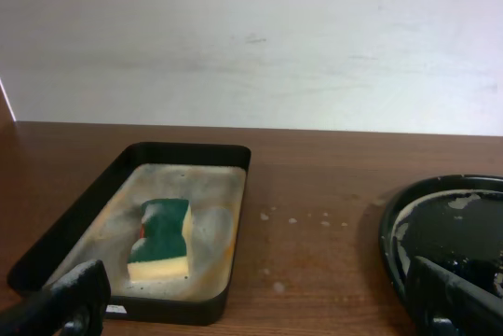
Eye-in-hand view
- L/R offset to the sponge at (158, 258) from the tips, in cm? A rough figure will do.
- Probably 9 centimetres to the left.
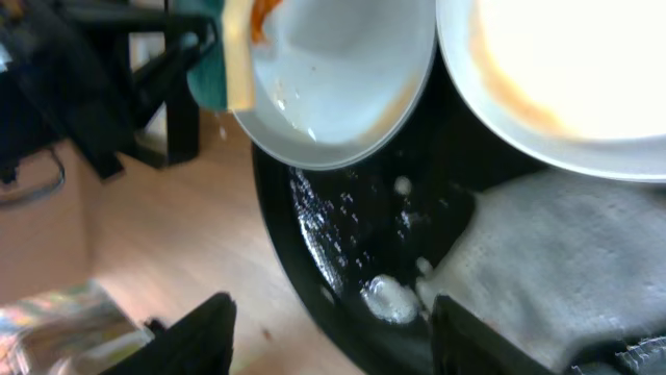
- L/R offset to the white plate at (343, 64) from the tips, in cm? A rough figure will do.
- Probably 1 centimetre to the right.
